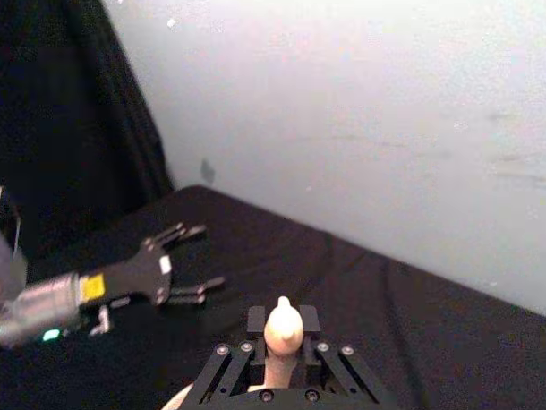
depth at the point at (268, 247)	59.7 centimetres
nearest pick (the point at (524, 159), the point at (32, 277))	the point at (524, 159)
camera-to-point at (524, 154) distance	33.4 centimetres
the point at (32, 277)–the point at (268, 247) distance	47.7 centimetres
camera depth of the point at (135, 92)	88.0 centimetres
